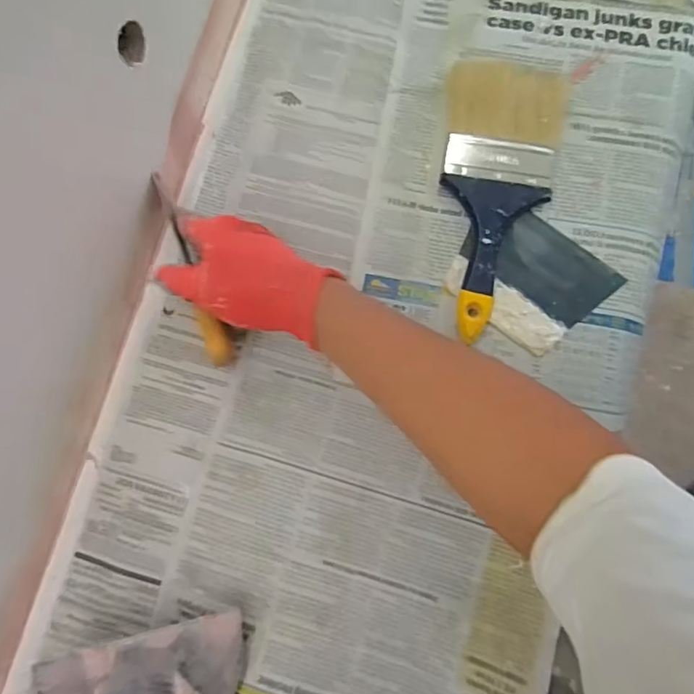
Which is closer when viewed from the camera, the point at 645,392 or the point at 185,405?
the point at 185,405

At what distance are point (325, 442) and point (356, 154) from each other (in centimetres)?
26.1

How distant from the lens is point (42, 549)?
19.74 inches

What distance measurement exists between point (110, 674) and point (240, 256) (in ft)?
1.09

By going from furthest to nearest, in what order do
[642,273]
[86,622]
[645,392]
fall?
[645,392] > [86,622] > [642,273]

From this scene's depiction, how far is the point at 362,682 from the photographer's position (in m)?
0.46

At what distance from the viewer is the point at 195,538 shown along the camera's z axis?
47.8 centimetres

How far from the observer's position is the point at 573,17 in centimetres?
46.4

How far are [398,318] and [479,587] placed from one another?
245mm

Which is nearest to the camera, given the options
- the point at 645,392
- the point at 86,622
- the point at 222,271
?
the point at 222,271

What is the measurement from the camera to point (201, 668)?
1.480ft

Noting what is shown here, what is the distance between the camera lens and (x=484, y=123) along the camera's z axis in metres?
0.44

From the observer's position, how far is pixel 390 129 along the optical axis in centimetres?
47.9

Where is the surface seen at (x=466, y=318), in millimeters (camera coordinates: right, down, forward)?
(102, -27, 447)

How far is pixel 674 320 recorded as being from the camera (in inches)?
26.85

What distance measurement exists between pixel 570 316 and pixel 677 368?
1.079ft

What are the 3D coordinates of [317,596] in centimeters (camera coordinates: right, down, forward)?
(-2.2, 20.0, 46.8)

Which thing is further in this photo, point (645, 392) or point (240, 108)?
point (645, 392)

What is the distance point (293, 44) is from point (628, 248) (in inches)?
14.55

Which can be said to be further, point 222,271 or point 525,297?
point 525,297

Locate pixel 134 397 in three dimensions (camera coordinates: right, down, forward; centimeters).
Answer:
(-18.7, 3.9, 49.8)

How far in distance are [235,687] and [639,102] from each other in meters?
0.61

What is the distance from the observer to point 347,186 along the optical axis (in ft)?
1.59
